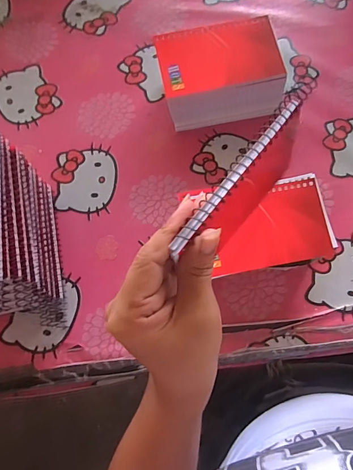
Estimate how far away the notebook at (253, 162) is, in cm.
25.0
